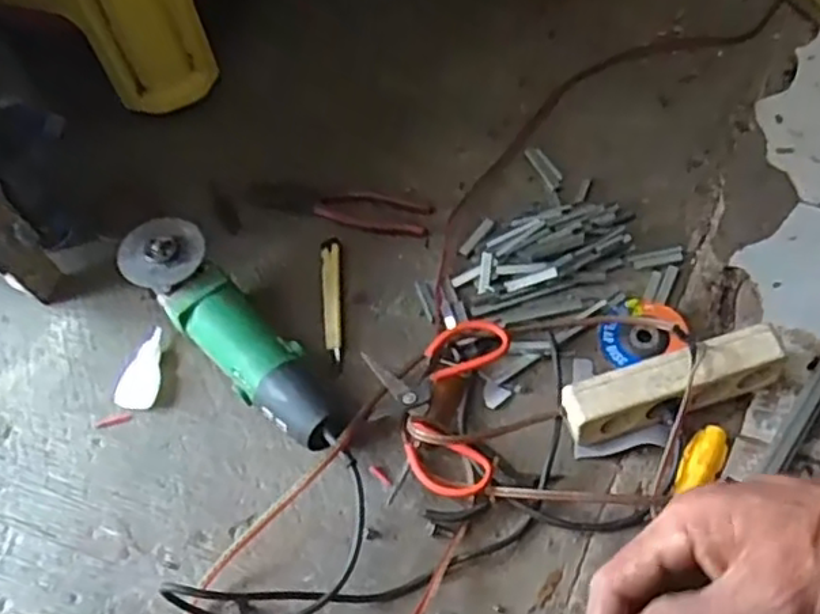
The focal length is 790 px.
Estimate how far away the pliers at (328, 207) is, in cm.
83.5
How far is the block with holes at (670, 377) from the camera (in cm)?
70.9
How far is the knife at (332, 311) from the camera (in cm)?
79.1
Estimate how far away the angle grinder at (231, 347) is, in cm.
72.9
